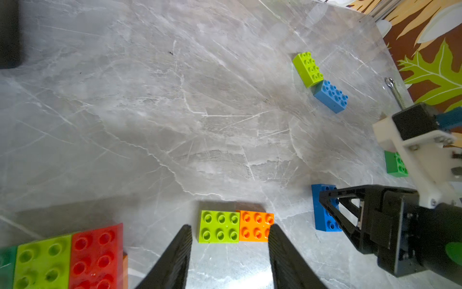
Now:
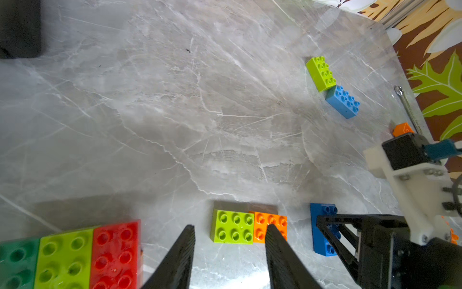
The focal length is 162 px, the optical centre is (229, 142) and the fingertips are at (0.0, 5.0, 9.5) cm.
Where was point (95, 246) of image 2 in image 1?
[73, 252]
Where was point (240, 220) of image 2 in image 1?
[225, 219]
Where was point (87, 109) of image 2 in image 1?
[68, 116]
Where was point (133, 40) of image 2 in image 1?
[114, 46]
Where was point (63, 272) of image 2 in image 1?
[40, 279]
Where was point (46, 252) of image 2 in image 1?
[23, 259]
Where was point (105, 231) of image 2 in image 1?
[83, 236]
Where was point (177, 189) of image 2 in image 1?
[161, 191]
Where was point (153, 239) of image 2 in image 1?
[137, 243]
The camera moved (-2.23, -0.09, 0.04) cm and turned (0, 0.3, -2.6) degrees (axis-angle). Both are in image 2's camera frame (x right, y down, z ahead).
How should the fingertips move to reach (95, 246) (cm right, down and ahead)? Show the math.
Match in image 1: (73, 252)
Lens distortion: small
Without the rotation = (73, 252) rotated by (0, -0.3, 2.6) degrees = (66, 245)
Parallax in x = 66 - 95 = -29 px
Pixels from centre = 66 - 229 = -163 px
Depth = (focal length * move right - pixels from centre * move ahead) / parallax = (162 * (-2.23) - (-163) * 0.04) / (-29) = (-361.26 - (-6.52)) / (-29) = -354.74 / (-29) = 12.2 cm
Right of the camera ≈ -10.2 cm
Down from the camera ≈ 7.4 cm
Offset = (right, down, depth) - fingertips = (-10.2, 7.4, 12.2) - (0.0, 5.0, 9.5) = (-10.2, 2.4, 2.7) cm
Would the fingertips close on that exact spot? no
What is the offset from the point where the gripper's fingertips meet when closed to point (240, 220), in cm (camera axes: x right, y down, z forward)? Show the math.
Match in image 1: (225, 219)
Lens distortion: small
Without the rotation = (225, 219) rotated by (0, -0.3, 2.6) degrees = (221, 219)
Parallax in x = 221 - 240 = -19 px
Pixels from centre = 221 - 229 = -8 px
Depth = (focal length * move right - pixels from centre * move ahead) / parallax = (162 * (-2.23) - (-8) * 0.04) / (-19) = (-361.26 - (-0.32)) / (-19) = -360.94 / (-19) = 19.0 cm
Right of the camera ≈ 1.3 cm
Down from the camera ≈ 8.5 cm
Offset = (right, down, depth) - fingertips = (1.3, 8.5, 19.0) - (0.0, 5.0, 9.5) = (1.3, 3.5, 9.5) cm
Would the fingertips close on that exact spot? no
